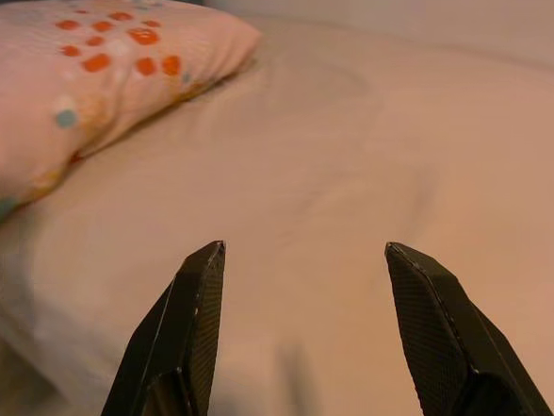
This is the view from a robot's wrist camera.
measured depth of the surface at (76, 48) - 481 millimeters
depth excess of the surface at (249, 26) over the surface at (404, 289) - 607 millimeters
the surface at (466, 412) depth estimate - 72 millimeters
range delta the surface at (159, 69) minus the surface at (8, 88) - 121 millimeters
the surface at (268, 122) z-depth - 536 millimeters
3D distance between the surface at (404, 289) and the surface at (466, 412) - 31 millimeters
Distance (the surface at (268, 122), the surface at (8, 88)) - 310 millimeters
